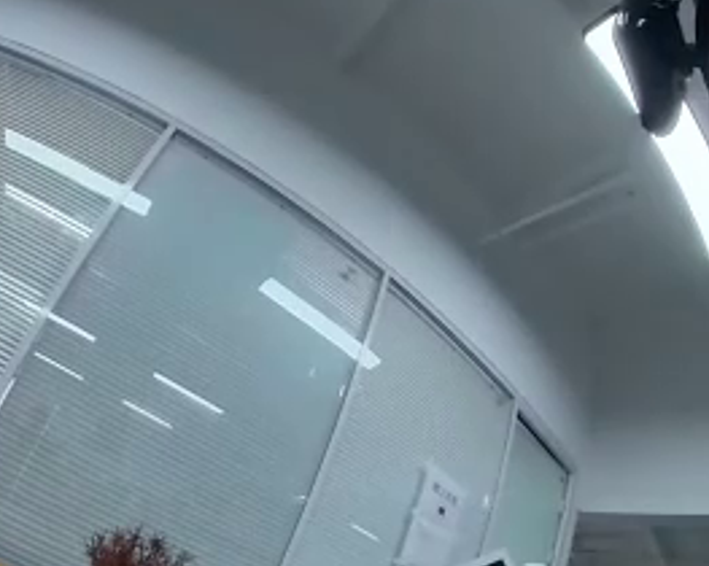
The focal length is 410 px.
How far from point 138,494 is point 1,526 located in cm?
40.6

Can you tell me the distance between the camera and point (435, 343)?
2002 mm

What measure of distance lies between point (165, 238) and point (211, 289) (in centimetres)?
23.1

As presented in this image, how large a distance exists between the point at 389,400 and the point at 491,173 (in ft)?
4.997

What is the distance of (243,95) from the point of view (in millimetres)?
1842

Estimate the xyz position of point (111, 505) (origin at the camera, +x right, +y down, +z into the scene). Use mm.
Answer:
(-624, 585, 849)

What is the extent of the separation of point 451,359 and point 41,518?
1.835 meters

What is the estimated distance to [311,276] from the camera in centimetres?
164.2

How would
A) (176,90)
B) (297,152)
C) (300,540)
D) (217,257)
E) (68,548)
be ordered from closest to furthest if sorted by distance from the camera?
(68,548)
(300,540)
(217,257)
(176,90)
(297,152)

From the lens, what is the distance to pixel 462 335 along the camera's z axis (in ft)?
6.919

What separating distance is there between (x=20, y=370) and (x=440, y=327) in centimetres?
176.6

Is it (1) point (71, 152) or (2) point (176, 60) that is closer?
(1) point (71, 152)

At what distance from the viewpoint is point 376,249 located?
1956mm

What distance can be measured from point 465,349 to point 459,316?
6.52 inches

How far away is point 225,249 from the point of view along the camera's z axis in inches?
56.47

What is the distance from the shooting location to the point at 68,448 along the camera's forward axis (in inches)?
32.89

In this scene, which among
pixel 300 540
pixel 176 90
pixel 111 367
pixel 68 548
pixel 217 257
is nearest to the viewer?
pixel 68 548

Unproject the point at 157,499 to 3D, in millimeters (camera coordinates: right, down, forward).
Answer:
(-521, 599, 941)

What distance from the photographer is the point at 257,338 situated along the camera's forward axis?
1.374m

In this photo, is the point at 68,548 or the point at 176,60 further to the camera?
the point at 176,60

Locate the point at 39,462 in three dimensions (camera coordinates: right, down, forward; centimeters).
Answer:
(-79.6, 43.3, 76.7)

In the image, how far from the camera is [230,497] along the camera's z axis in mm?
1092

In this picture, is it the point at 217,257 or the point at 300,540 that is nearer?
the point at 300,540
